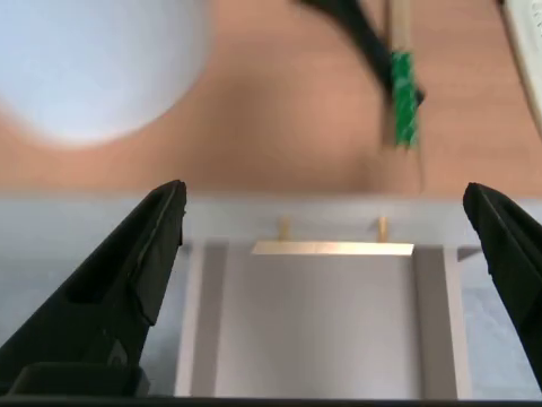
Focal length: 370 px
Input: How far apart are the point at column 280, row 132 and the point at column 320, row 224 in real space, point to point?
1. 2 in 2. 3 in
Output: 2
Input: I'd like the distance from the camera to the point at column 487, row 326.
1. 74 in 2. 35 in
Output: 2
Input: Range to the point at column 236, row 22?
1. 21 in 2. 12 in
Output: 2
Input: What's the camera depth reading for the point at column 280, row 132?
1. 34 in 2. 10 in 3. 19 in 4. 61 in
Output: 2
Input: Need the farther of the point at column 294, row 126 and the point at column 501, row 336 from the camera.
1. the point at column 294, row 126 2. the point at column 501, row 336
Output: 2
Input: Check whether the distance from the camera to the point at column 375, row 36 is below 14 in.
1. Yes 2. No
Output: 1
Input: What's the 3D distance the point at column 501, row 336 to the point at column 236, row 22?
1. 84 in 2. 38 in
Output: 2
